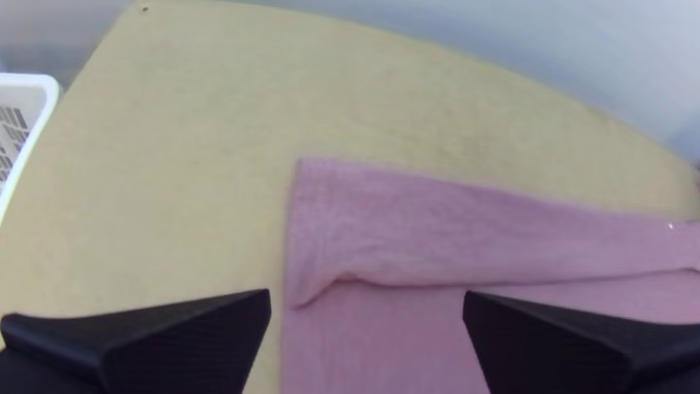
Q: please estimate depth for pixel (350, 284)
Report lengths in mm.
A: 230 millimetres
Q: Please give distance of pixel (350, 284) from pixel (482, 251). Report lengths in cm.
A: 10.6 centimetres
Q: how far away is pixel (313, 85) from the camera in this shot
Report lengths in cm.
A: 30.4 centimetres
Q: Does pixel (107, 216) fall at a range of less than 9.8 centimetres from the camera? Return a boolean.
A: false
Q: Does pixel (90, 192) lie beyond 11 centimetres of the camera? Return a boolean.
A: true
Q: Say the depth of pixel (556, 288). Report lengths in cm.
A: 25.7 centimetres
